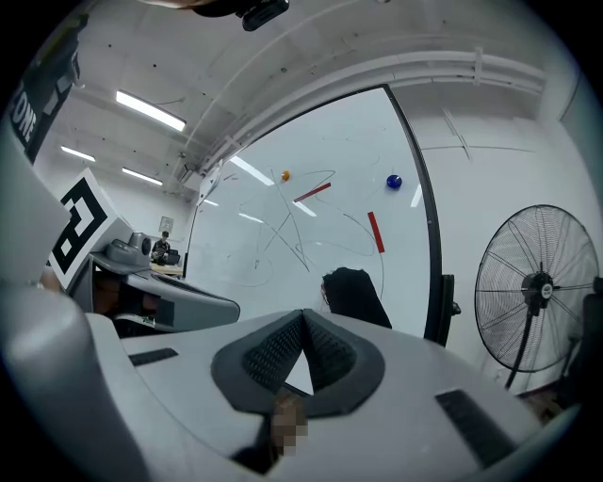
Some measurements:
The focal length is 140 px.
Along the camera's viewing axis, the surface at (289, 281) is 32.9 centimeters out.
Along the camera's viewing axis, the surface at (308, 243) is 32.2 centimeters out.
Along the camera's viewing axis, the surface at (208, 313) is 9.9 centimeters out.
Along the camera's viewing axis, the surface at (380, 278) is 22.8 centimeters out.
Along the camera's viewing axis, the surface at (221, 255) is 53.0 centimeters out.
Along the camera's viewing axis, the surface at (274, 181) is 43.5 centimeters out.
